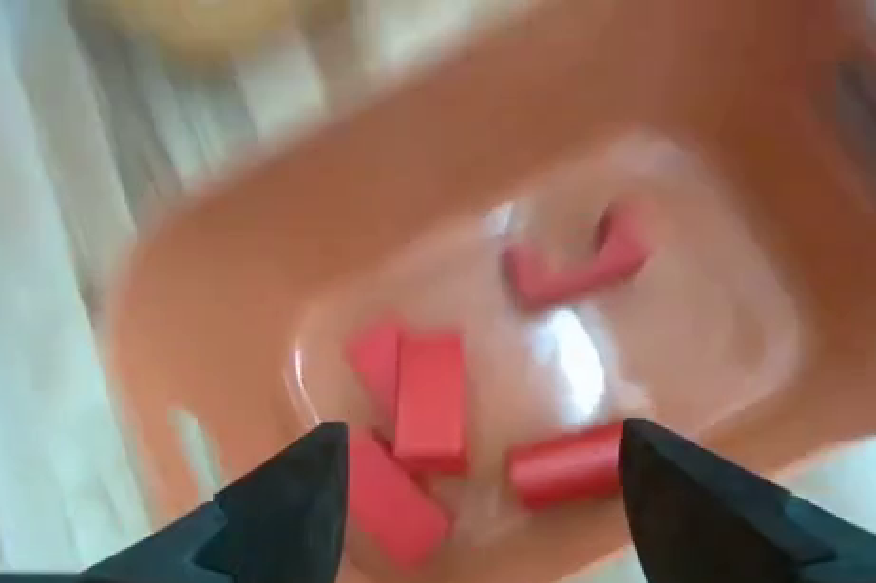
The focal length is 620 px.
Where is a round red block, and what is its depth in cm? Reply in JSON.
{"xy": [559, 468], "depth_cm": 25.5}
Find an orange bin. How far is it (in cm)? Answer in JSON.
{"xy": [810, 329], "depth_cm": 26.6}
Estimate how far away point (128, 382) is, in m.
0.202
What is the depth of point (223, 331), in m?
0.259
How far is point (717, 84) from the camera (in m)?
0.259
